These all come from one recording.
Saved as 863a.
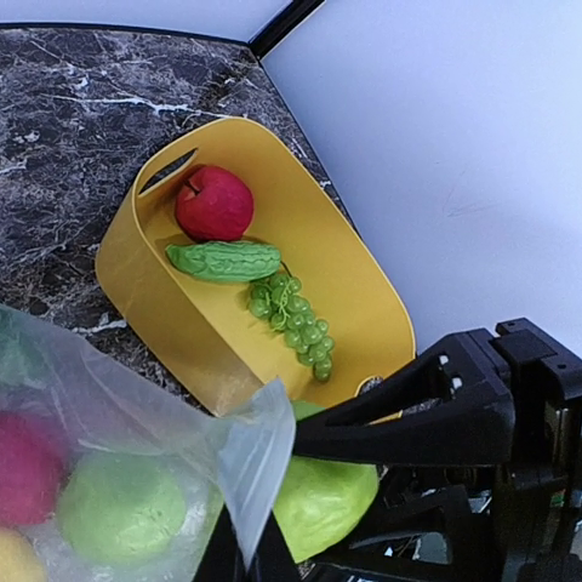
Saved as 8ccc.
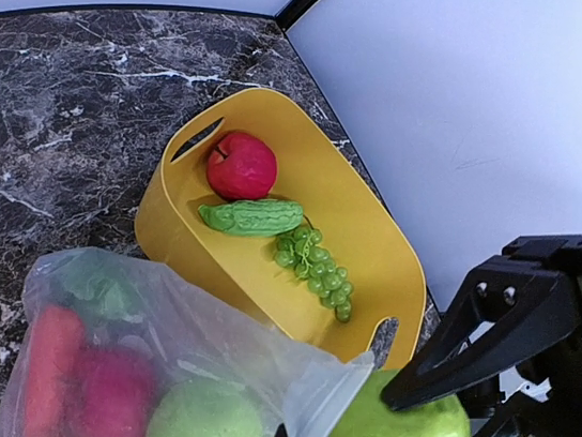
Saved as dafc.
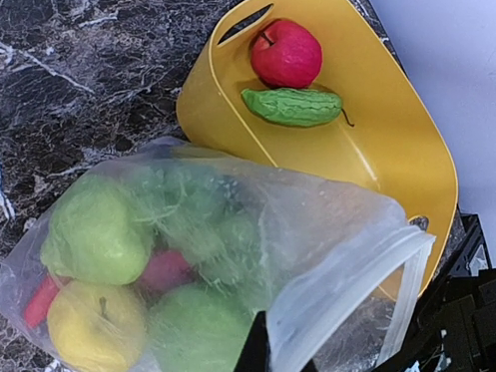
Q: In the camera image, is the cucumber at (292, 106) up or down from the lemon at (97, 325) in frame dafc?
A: up
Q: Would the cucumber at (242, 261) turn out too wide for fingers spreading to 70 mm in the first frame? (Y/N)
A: N
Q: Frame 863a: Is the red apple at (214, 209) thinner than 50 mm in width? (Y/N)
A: N
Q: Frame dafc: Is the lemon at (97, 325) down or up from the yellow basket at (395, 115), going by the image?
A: down
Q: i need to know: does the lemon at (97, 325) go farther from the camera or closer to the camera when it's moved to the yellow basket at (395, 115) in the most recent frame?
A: farther
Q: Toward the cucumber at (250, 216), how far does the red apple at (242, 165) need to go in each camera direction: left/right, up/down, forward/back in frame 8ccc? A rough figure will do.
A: right 8 mm, then down 52 mm, then forward 16 mm
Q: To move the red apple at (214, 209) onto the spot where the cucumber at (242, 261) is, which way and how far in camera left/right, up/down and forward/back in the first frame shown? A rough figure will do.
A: right 28 mm, then down 48 mm, then forward 22 mm
